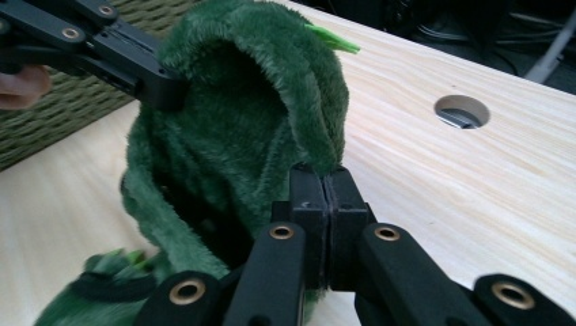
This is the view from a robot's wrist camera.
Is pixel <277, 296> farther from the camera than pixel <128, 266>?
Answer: No.
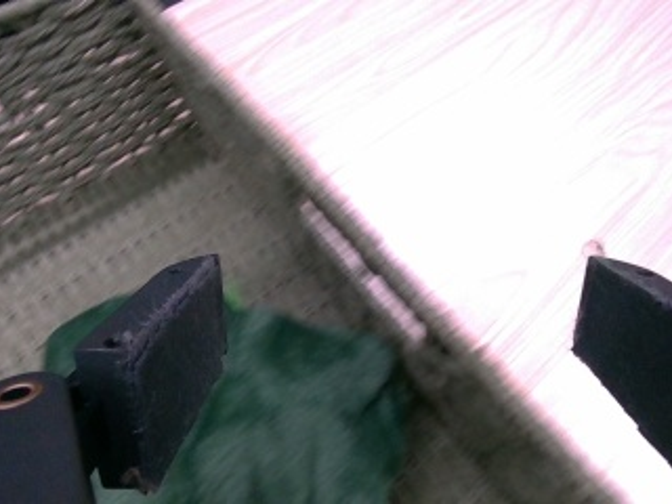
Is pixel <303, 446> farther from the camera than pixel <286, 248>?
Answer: No.
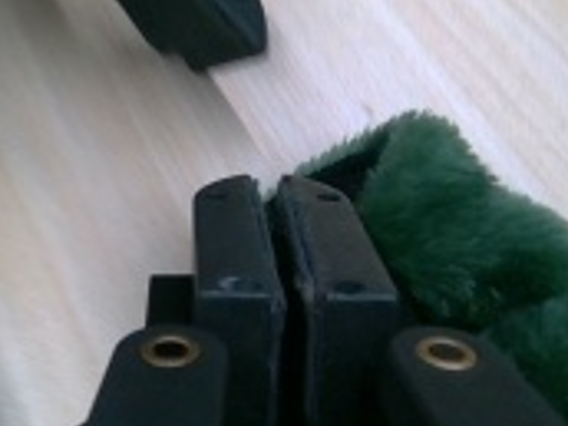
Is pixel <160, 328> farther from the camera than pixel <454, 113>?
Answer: No.
